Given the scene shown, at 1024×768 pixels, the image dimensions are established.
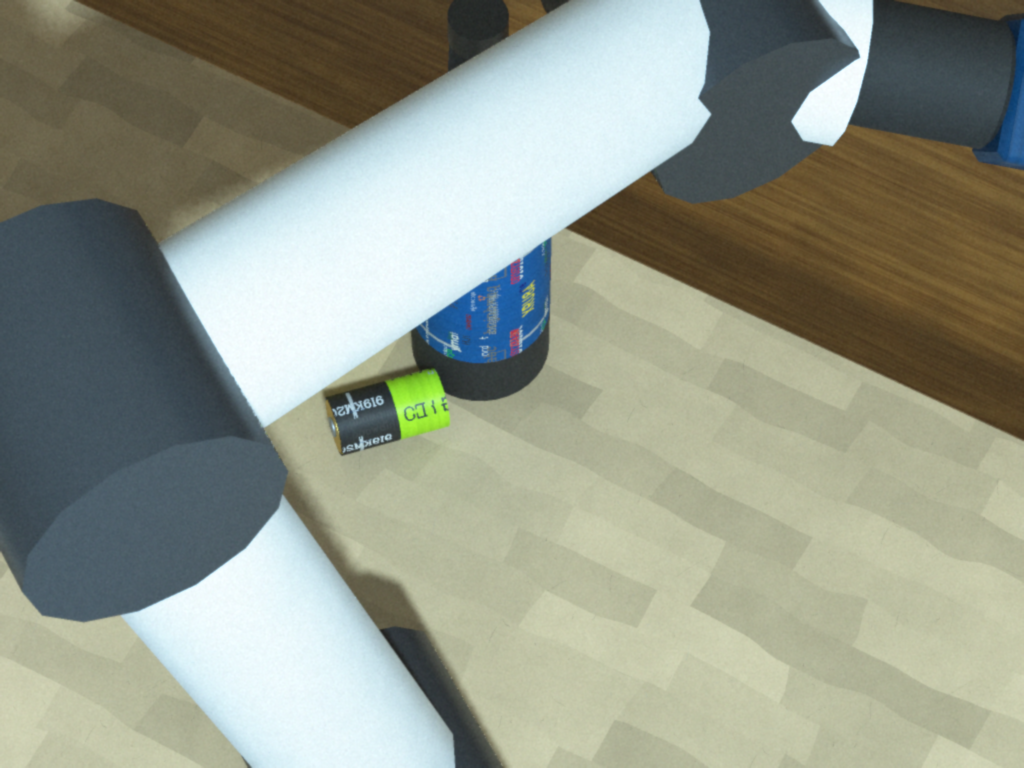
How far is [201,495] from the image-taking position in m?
1.46

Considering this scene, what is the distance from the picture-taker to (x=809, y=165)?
2614 millimetres

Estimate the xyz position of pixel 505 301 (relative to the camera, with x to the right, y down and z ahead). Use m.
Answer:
(-0.003, -0.043, 2.098)

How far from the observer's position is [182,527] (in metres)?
1.48

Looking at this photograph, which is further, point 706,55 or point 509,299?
point 509,299

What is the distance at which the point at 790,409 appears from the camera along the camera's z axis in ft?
7.15

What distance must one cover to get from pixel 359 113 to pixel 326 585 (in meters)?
1.23

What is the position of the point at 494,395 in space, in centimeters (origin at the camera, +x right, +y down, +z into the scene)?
(-1.0, 0.6, 217.6)

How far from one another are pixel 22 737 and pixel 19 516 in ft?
2.14

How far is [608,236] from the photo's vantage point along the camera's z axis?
2813 millimetres

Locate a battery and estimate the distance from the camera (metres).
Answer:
(387, 411), 2.141 metres

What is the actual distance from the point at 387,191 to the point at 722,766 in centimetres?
57.4

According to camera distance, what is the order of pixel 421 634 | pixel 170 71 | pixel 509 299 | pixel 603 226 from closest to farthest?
pixel 421 634
pixel 509 299
pixel 170 71
pixel 603 226

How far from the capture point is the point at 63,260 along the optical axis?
1.47 metres

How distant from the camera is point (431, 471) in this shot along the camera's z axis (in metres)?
2.16

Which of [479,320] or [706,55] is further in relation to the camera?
[479,320]

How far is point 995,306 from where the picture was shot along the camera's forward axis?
2.63 metres

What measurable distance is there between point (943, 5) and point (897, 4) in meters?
0.59
